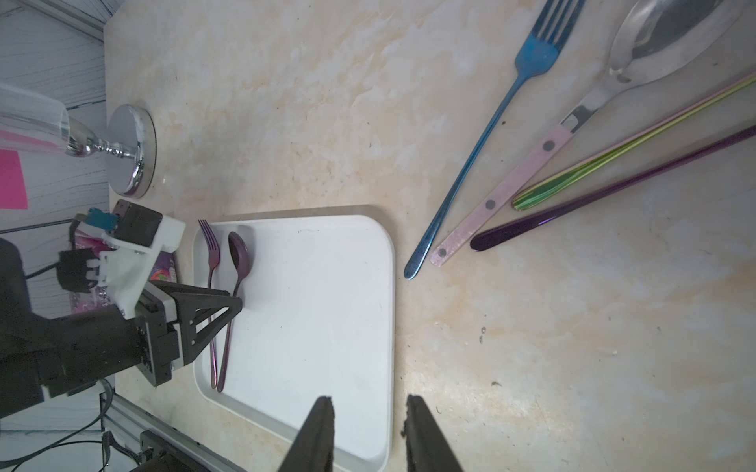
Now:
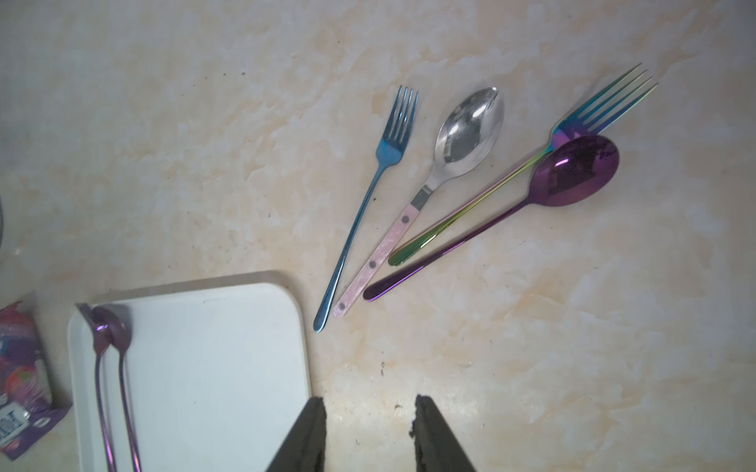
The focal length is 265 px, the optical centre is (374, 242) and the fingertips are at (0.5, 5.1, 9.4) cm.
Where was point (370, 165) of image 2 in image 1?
[503, 77]
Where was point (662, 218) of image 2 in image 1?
out of view
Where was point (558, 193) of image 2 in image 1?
out of view
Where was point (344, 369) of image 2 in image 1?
[433, 326]
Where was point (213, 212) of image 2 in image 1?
[314, 143]
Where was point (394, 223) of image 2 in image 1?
[527, 154]
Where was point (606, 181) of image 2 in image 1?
out of view
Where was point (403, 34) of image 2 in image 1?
out of view
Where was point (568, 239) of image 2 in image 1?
out of view
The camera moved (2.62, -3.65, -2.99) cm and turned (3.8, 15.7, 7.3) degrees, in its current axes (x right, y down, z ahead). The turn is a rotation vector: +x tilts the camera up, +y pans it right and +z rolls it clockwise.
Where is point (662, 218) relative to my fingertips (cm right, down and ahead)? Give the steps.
Match in image 1: out of view, so can't triangulate
Depth by eye ≈ 18.9 cm
Right of the camera = (x - centre x) · depth / focal length = (662 - 374) · 18.9 / 265 = 20.5 cm
Down from the camera = (y - centre y) · depth / focal length = (218 - 242) · 18.9 / 265 = -1.7 cm
From the fingertips = (right, down, depth) - fingertips = (20.5, -1.7, 18.9) - (0.5, 5.1, 9.4) = (20.0, -6.8, 9.5) cm
Between the fingers? no
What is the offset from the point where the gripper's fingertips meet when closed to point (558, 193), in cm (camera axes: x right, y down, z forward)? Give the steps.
Match in image 1: out of view, so can't triangulate
Depth by eye ≈ 19.3 cm
Right of the camera ≈ 13.4 cm
Down from the camera ≈ -3.3 cm
From the fingertips = (right, down, depth) - fingertips = (13.4, -3.3, 19.3) - (0.5, 5.1, 9.4) = (12.9, -8.4, 9.9) cm
Between the fingers? no
